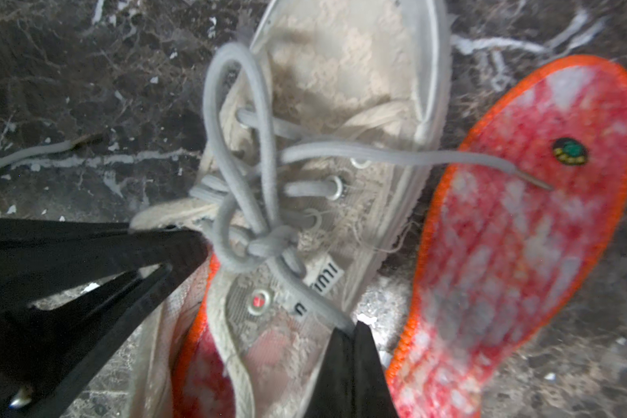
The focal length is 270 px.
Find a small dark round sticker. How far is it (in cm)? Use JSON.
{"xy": [571, 153], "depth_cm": 13.2}
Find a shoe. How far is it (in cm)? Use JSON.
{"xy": [515, 241], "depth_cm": 12.7}
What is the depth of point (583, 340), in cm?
13.8
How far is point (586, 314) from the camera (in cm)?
13.8
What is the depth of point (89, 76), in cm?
18.6
